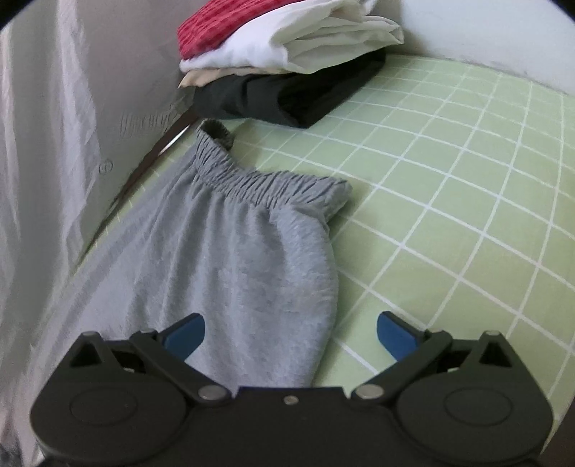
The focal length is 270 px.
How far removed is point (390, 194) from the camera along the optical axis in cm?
19.2

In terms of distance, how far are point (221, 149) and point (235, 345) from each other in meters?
0.214

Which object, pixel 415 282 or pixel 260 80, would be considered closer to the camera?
pixel 415 282

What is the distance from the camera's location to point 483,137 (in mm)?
180

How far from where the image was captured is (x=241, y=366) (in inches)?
6.23

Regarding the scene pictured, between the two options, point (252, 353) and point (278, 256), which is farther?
point (278, 256)

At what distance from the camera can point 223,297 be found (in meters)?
0.188

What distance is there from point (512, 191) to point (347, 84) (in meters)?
0.239

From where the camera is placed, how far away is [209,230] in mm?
234

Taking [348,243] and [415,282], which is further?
[348,243]

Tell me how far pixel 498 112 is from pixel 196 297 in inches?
13.20

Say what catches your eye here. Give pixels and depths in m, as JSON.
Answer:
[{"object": "green gridded mat", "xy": [467, 172], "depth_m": 0.171}]

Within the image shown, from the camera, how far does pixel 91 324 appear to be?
27.0 cm

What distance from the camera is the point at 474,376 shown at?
5.2 centimetres

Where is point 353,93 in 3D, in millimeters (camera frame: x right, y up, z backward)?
(77, 199, -297)

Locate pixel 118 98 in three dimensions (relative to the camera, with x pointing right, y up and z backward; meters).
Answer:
(-0.302, 0.259, -0.333)

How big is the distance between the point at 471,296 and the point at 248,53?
272 mm

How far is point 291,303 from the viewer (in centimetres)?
16.6
